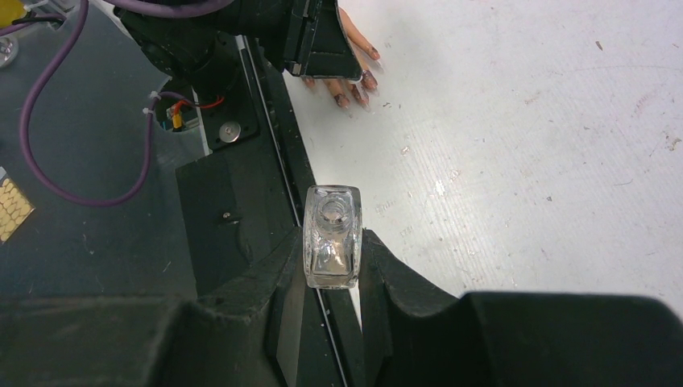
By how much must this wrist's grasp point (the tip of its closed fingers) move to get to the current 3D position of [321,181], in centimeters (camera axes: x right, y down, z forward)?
(-1.7, -3.1, 25.5)

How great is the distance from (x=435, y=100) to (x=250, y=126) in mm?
224

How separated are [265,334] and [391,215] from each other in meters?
0.322

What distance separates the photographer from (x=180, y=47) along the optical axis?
13.70 inches

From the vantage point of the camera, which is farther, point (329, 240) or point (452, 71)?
point (452, 71)

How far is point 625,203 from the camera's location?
1.091 ft

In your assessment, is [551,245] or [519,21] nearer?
[551,245]

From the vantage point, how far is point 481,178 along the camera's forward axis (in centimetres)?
36.7

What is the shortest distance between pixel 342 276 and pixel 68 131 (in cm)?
57.0

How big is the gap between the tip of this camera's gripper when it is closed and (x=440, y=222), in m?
0.241

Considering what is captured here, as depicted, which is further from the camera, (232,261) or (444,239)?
(232,261)

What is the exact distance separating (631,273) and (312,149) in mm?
340

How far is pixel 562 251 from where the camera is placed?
1.092ft

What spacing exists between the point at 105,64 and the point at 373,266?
60.6cm

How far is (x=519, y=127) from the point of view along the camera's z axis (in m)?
0.373

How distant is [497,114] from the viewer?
382mm

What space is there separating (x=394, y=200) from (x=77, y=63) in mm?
541

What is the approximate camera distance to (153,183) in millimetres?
453

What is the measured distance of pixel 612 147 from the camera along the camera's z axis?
34.9 centimetres

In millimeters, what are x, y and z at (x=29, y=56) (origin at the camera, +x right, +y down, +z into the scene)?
(-511, -226, 571)

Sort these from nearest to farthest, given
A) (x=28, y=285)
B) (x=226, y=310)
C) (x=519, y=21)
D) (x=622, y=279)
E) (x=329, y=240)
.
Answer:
(x=226, y=310), (x=329, y=240), (x=622, y=279), (x=519, y=21), (x=28, y=285)

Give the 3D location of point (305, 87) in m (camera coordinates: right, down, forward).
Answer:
(-0.042, -0.134, 0.443)

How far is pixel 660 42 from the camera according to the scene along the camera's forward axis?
0.366m

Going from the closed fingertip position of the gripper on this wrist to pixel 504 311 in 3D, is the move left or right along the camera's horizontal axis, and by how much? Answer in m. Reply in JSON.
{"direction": "right", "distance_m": 0.018}

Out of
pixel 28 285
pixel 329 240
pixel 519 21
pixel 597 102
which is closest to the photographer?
pixel 329 240

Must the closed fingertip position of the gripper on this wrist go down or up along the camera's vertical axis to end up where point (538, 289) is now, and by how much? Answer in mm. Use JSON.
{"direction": "down", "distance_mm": 74}

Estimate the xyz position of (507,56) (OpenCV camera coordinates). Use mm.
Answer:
(194, -156, 398)
